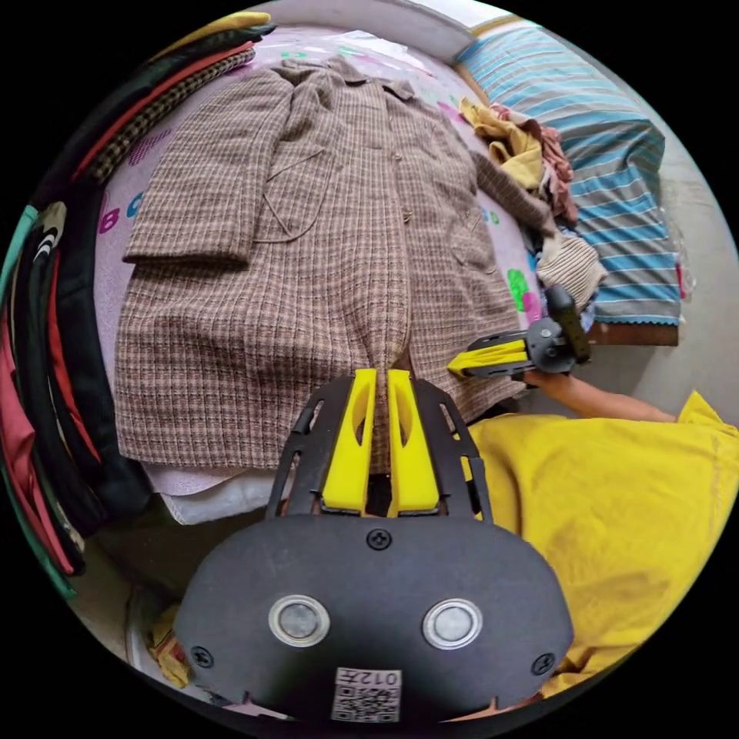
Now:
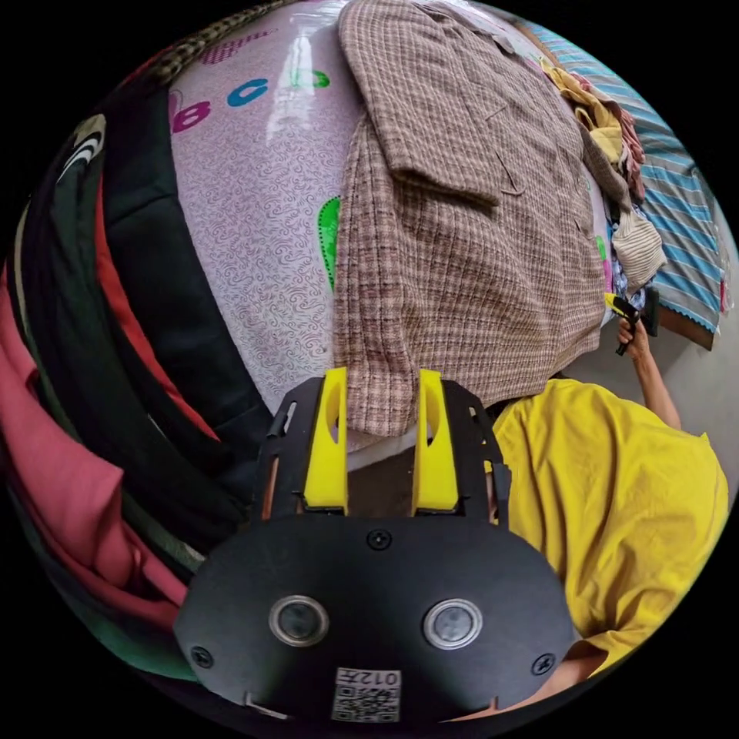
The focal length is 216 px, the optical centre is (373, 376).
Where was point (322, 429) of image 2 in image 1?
moved
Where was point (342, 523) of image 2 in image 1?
on the gripper
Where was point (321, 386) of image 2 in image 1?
moved
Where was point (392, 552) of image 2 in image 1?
on the gripper
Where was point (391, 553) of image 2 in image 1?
on the gripper
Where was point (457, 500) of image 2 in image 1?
on the gripper
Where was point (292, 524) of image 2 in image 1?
on the gripper
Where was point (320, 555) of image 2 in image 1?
on the gripper
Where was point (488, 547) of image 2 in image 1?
on the gripper
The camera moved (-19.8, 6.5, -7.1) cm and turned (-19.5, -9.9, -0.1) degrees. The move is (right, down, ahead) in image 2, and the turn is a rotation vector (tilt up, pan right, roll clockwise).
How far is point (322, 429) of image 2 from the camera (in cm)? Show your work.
Match in image 1: it moved, so can't triangulate
Estimated depth ≈ 8.5 cm
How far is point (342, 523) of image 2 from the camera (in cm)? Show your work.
Match in image 1: it moves with the camera, so can't triangulate
Estimated depth ≈ 5.0 cm
